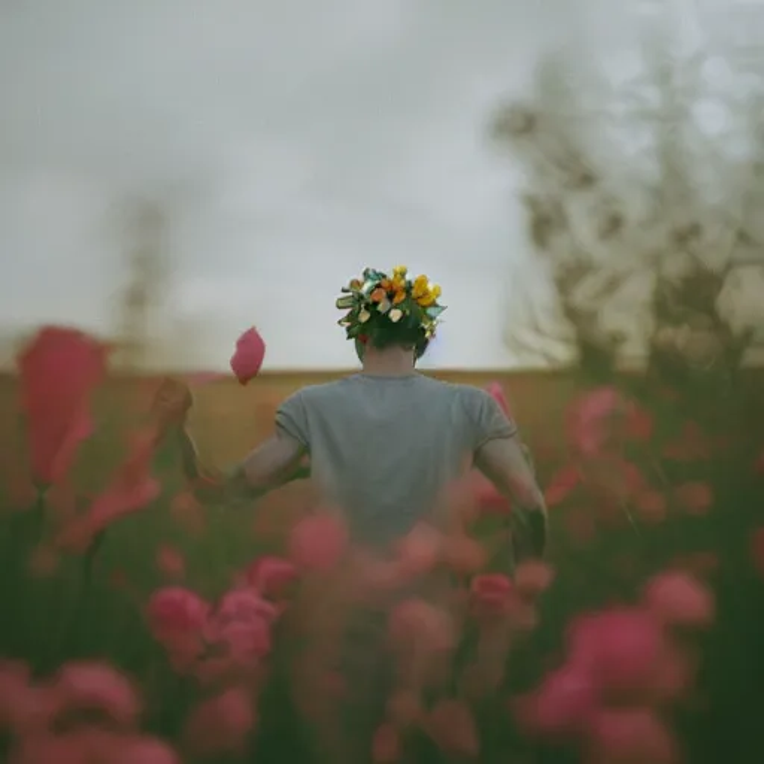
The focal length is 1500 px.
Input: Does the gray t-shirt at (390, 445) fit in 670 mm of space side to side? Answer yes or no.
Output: Yes.
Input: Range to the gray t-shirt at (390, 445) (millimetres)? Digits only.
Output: 3372
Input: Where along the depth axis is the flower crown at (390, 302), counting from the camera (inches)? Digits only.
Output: 137.7
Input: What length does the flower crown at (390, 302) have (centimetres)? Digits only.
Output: 24.8
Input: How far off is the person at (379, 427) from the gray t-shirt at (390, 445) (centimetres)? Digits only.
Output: 4.7
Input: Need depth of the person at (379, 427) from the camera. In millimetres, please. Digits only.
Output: 3378
